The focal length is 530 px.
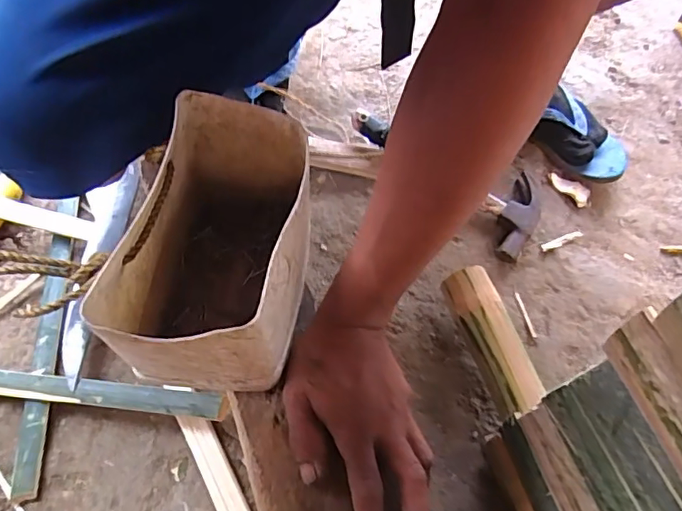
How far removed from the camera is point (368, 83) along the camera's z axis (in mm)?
760

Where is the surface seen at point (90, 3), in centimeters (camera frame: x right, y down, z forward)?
(-16.6, -16.7, 34.6)

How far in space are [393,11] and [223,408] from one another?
0.371 metres

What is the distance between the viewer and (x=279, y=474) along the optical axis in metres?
0.360

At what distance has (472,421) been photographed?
1.697 feet

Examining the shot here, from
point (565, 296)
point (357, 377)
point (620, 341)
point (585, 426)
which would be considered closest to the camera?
point (620, 341)

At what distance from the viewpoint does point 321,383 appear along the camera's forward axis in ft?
1.185

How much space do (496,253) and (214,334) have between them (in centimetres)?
41.1

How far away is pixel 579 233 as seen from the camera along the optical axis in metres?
0.640

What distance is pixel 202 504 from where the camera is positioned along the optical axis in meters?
0.451

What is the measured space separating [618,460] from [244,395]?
246 mm

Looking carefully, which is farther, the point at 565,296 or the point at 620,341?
the point at 565,296

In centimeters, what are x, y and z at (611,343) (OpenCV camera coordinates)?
(13.0, 4.2, 25.6)

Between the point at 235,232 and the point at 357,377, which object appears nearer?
the point at 357,377

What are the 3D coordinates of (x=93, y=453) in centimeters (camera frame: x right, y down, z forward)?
(-22.1, 17.7, 46.9)

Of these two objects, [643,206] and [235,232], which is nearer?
[235,232]

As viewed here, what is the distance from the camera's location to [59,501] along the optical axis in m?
0.449

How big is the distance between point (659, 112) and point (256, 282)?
0.681 metres

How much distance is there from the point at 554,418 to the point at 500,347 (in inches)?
6.12

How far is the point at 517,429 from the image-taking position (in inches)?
15.57

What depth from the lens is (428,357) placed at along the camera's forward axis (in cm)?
54.3

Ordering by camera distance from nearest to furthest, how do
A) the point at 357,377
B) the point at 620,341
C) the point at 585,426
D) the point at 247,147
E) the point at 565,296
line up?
the point at 620,341
the point at 585,426
the point at 357,377
the point at 247,147
the point at 565,296

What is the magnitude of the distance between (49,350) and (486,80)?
46.5cm
